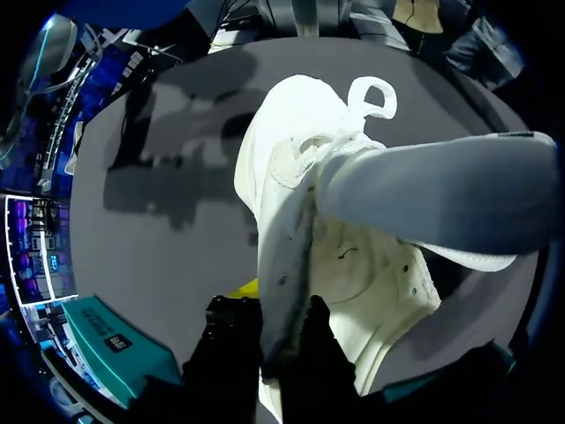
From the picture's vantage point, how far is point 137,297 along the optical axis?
0.27m

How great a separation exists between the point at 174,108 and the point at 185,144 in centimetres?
9.8

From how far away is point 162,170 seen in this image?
0.864ft

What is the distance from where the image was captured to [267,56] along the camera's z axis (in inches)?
9.37

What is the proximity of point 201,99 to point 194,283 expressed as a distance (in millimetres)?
296

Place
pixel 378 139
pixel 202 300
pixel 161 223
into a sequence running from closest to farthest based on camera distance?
pixel 378 139 < pixel 202 300 < pixel 161 223

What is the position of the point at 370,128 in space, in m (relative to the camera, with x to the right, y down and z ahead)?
(0.121, -0.107, 0.203)

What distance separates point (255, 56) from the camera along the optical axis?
0.24 m

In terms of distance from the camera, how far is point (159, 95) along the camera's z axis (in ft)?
0.93

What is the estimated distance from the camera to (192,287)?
242 millimetres

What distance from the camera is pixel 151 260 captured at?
0.858ft

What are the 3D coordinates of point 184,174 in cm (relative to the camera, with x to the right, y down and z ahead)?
(-13.9, -5.6, 25.3)

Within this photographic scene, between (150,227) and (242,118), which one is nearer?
(242,118)

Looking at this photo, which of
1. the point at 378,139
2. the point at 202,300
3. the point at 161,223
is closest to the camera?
the point at 378,139

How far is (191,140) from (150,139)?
0.11 metres

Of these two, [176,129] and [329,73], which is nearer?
[329,73]

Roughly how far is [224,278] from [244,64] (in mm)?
344

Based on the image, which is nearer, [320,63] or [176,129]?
[320,63]

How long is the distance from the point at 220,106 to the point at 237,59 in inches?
4.42

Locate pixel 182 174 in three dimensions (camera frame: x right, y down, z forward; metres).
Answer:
(-0.142, -0.056, 0.254)

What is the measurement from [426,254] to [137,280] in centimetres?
48.1

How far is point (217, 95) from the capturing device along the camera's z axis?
0.25m

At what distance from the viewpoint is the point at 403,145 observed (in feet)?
0.63
